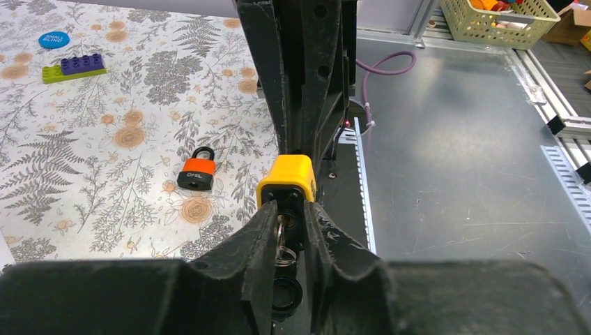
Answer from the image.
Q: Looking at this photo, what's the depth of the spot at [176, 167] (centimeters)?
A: Around 43.9 cm
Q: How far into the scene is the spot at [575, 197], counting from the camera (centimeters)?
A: Around 48.1 cm
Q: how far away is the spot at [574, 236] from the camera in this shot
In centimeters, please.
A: Around 43.8 cm
